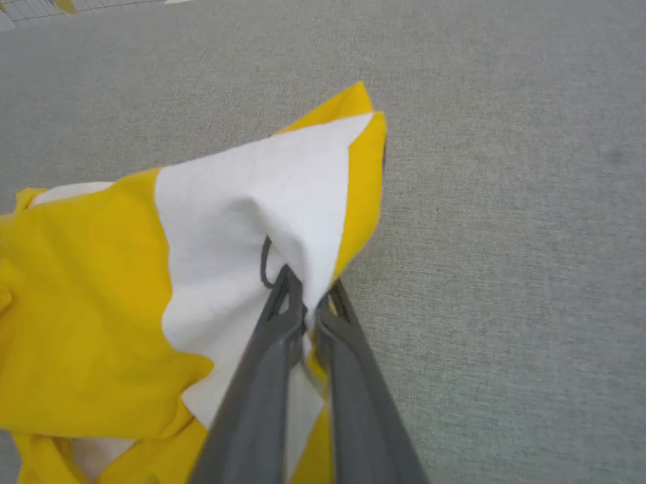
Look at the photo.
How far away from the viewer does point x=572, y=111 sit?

I'd estimate 19.8cm.

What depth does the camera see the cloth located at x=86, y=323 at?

Around 14.1cm.

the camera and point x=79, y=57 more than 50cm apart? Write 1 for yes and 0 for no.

0

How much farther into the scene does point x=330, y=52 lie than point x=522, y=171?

It's 6.5cm deeper.

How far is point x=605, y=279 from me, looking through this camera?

About 15.4cm from the camera.

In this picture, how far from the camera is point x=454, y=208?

Depth: 17.6cm.

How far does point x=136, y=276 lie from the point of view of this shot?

The depth is 13.2cm.

